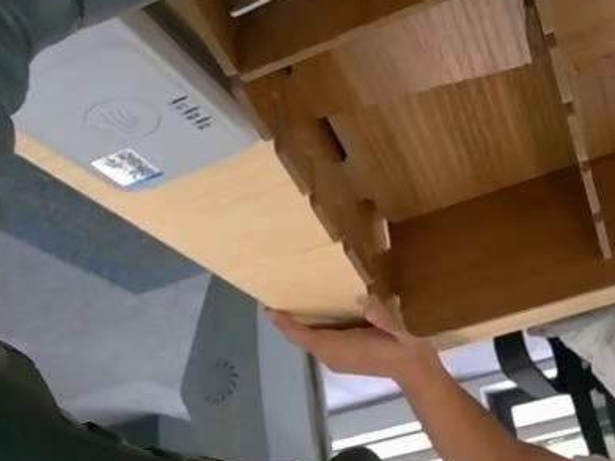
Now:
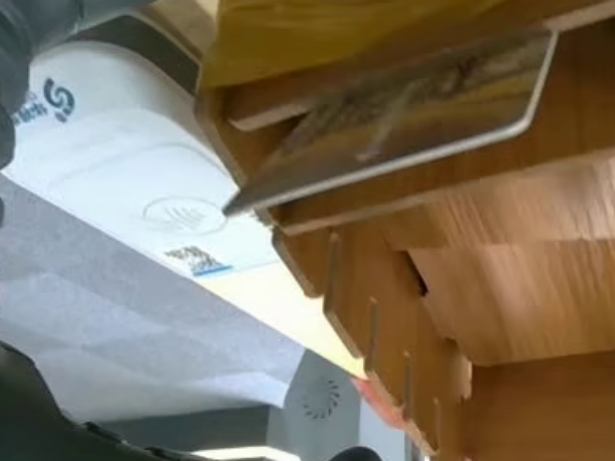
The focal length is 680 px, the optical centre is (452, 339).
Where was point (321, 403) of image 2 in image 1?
[220, 386]
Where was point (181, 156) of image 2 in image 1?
[121, 53]
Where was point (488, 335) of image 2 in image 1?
[399, 190]
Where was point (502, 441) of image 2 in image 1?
[422, 275]
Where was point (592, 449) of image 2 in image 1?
[494, 265]
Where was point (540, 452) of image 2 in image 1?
[454, 276]
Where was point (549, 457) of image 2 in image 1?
[462, 278]
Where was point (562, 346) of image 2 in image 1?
[459, 193]
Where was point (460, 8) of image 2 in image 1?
out of view
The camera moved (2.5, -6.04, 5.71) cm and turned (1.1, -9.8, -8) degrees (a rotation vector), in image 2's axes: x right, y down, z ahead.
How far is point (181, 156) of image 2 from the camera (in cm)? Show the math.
In image 1: (121, 53)
Lens distortion: small
With the camera's turn undone = (121, 53) rotated by (-1.1, 9.8, 8) degrees = (295, 52)
Shift in x = 295 - 181 = 114 px
Pixels from centre = 295 - 452 = -157 px
Depth = (focal length * move right - pixels from centre * move ahead) / shift = (680 * 2.5 - (-157) * 5.71) / 114 = (1700 - (-896.47)) / 114 = 2596.47 / 114 = 22.8 cm
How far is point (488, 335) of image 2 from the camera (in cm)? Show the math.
In image 1: (399, 190)
Lens distortion: small
With the camera's turn undone = (399, 190) rotated by (-1.1, 9.8, 8) degrees = (536, 205)
Shift in y = 205 - 335 = -130 px
Pixels from centre = 205 - 339 = -134 px
Depth = (focal length * move down - pixels from centre * move ahead) / shift = (680 * (-6.04) - (-134) * 5.71) / (-130) = (-4107.2 - (-765.14)) / (-130) = -3342.06 / (-130) = 25.7 cm
